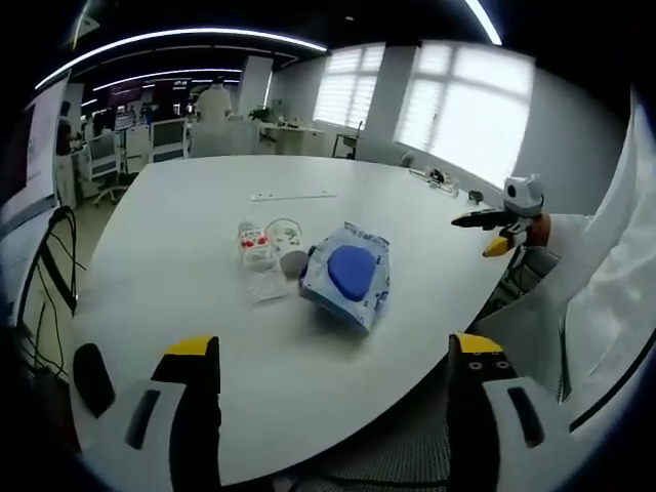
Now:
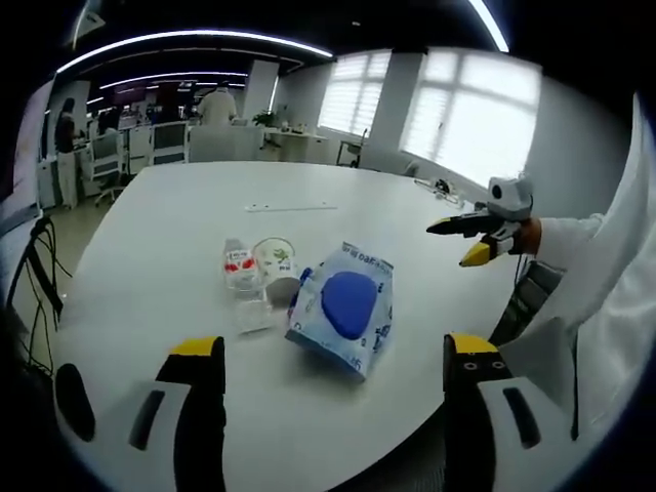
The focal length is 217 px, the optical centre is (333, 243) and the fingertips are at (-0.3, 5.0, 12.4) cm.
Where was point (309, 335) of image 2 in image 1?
[321, 293]
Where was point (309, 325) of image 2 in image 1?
[319, 288]
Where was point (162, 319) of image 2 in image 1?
[180, 295]
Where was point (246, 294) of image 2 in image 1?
[261, 267]
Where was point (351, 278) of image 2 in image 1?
[352, 251]
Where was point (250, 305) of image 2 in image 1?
[265, 277]
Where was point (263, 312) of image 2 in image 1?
[277, 281]
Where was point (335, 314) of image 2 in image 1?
[340, 280]
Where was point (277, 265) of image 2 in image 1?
[287, 242]
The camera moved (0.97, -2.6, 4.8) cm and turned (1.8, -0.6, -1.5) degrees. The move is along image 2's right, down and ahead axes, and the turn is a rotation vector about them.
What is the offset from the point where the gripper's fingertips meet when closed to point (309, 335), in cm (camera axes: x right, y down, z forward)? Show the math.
In image 1: (321, 293)
Lens distortion: too large to triangulate
Depth by eye: about 21.6 cm
Right of the camera: about -2.6 cm
Down from the camera: about 9.8 cm
Offset = (right, down, depth) - fingertips = (-2.6, 9.8, 21.6) - (-0.3, 5.0, 12.4) = (-2.3, 4.8, 9.2) cm
Between the fingers? no
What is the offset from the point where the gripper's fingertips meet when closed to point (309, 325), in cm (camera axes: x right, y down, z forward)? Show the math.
In image 1: (319, 288)
Lens distortion: too large to triangulate
Depth by eye: about 23.1 cm
Right of the camera: about -2.8 cm
Down from the camera: about 9.2 cm
Offset = (right, down, depth) - fingertips = (-2.8, 9.2, 23.1) - (-0.3, 5.0, 12.4) = (-2.5, 4.2, 10.7) cm
Between the fingers? no
